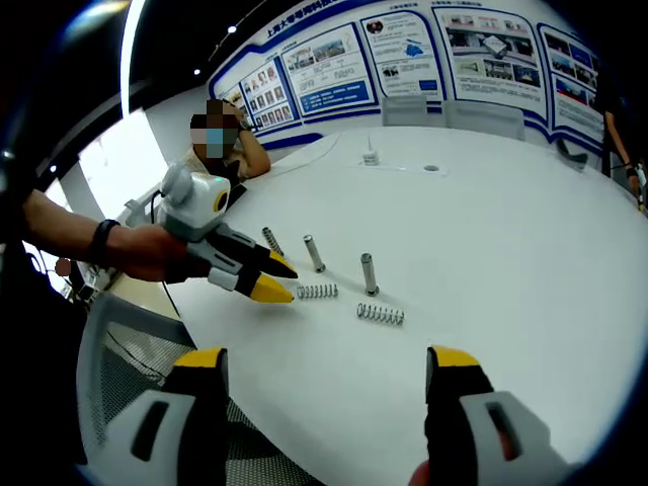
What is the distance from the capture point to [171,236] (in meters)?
0.186

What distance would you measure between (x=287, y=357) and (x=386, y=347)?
4.20 inches

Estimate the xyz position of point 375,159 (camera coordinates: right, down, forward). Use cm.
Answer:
(12.8, -24.9, 53.4)

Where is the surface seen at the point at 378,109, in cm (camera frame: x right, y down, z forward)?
(54.9, -155.0, 192.7)

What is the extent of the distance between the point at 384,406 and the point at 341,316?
0.114 metres

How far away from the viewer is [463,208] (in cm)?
32.1

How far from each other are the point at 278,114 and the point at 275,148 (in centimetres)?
68.3

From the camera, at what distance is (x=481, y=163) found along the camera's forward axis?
43.8cm

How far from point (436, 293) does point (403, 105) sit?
2.026 metres

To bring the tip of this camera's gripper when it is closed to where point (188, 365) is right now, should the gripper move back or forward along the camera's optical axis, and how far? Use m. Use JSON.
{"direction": "back", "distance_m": 0.047}

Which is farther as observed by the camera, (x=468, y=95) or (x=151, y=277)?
(x=468, y=95)

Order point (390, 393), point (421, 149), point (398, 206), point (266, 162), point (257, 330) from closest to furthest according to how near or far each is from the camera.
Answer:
point (390, 393) < point (257, 330) < point (398, 206) < point (421, 149) < point (266, 162)

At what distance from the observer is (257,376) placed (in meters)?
0.199

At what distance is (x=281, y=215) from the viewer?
46.8cm

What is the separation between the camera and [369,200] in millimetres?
413

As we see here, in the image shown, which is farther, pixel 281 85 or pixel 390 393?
pixel 281 85

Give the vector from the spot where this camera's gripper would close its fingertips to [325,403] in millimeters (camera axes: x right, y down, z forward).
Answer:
(-7, 81, 37)

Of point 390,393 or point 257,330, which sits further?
point 257,330

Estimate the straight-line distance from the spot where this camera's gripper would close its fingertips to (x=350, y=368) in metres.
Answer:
0.083

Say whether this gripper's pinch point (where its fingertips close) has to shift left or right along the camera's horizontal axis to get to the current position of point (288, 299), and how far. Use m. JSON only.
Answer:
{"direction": "left", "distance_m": 0.050}

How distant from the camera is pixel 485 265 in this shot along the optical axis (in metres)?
0.223

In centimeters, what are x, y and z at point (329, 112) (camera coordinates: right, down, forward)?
(1.8, -175.1, 230.0)

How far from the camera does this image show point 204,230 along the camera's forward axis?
20.5cm

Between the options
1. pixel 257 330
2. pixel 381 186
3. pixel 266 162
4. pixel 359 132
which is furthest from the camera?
pixel 359 132

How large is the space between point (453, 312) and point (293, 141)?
3400mm

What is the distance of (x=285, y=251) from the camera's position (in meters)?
0.360

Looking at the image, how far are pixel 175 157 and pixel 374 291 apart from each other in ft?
15.414
